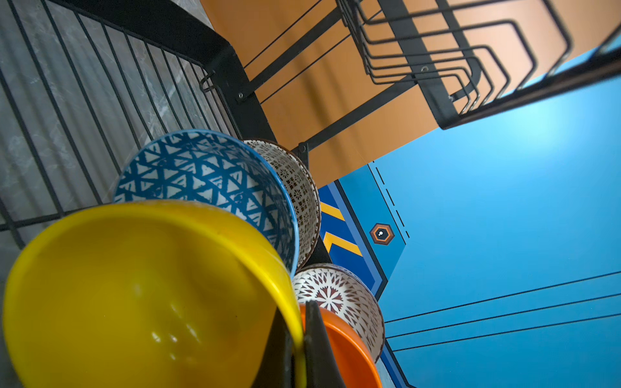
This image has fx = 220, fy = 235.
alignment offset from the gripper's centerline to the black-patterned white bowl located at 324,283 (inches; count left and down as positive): -0.9, 4.3
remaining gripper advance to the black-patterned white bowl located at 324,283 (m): 0.112
